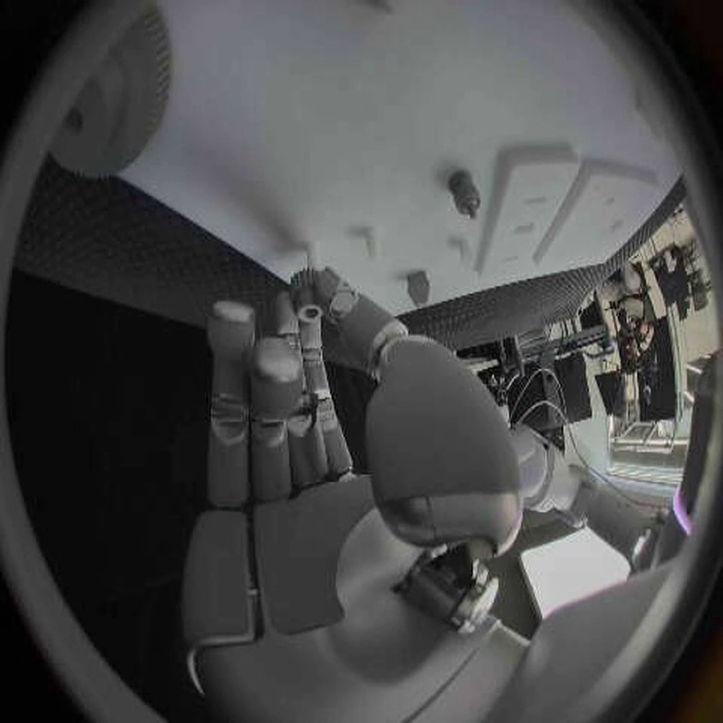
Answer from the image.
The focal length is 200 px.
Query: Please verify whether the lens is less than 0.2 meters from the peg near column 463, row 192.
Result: Yes
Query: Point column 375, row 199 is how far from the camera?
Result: 9.8 centimeters
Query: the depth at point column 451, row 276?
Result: 18.2 centimeters
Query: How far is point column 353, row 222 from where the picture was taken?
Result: 11.2 centimeters
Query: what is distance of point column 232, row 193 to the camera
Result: 7.6 centimeters
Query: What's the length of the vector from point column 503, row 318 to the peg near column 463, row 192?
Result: 36.0 centimeters
